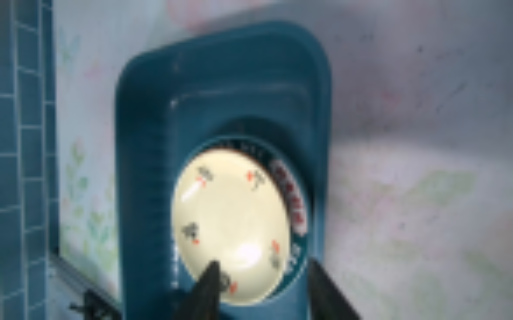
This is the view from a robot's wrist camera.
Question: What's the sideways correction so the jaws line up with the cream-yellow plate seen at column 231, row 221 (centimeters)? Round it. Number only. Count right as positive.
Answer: -3

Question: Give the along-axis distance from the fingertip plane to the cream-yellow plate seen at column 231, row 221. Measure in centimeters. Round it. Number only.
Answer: 9

